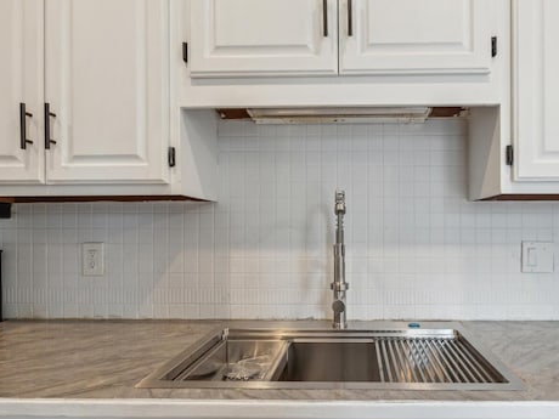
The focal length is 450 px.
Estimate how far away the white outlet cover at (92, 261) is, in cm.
157.4
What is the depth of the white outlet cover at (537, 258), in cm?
154.8
